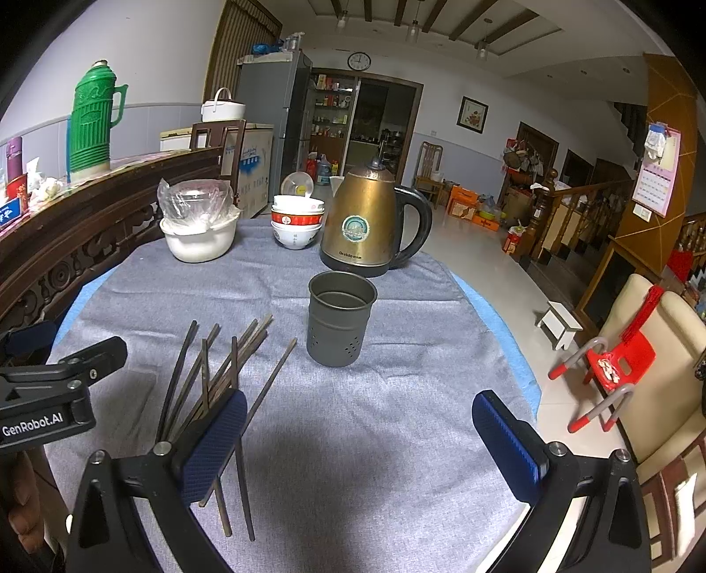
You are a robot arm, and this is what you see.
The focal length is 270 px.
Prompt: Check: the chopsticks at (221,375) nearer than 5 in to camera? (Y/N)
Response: N

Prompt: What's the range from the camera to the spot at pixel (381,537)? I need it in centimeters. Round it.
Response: Approximately 19 cm.

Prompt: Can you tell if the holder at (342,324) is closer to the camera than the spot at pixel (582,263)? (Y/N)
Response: Y

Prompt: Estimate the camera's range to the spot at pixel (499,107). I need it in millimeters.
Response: 3208 mm or so.

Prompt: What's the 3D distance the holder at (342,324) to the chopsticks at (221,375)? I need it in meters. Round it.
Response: I'd say 0.16 m.

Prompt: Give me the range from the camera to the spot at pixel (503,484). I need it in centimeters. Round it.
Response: The camera is 23 cm from the spot at pixel (503,484).

